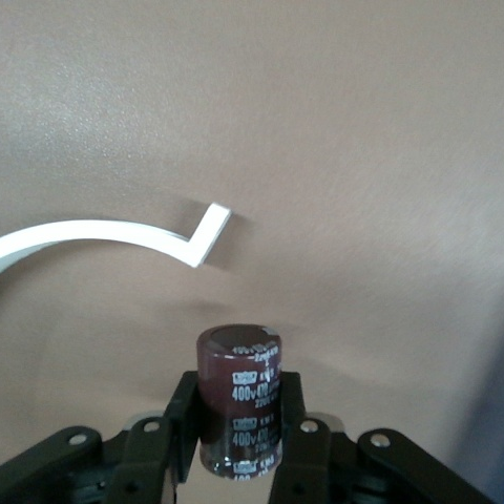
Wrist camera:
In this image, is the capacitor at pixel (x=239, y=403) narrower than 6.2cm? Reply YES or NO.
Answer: YES
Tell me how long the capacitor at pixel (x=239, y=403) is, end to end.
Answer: I'd guess 51mm.
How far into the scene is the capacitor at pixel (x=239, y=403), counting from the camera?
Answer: 130mm, roughly.
